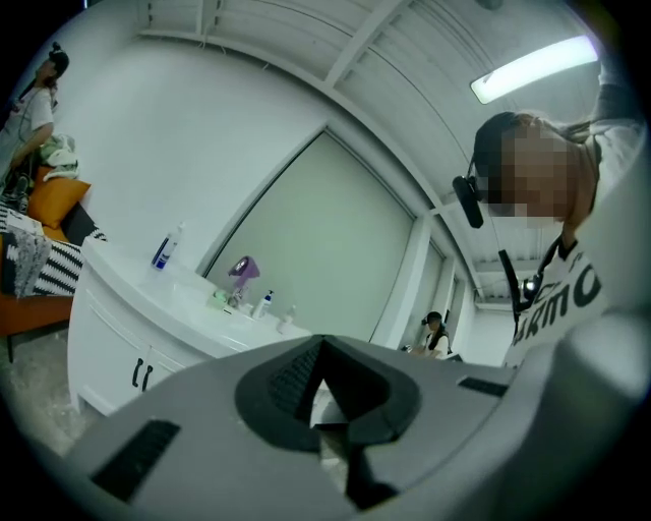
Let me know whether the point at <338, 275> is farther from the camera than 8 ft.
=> no
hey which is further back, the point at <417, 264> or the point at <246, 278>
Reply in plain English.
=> Between the point at <417, 264> and the point at <246, 278>, the one lying at greater depth is the point at <417, 264>.
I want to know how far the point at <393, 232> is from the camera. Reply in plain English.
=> Judging by eye, the point at <393, 232> is 5.4 ft from the camera.
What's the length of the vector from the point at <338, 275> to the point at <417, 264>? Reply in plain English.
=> Measured point to point, the point at <338, 275> and the point at <417, 264> are 3.2 ft apart.
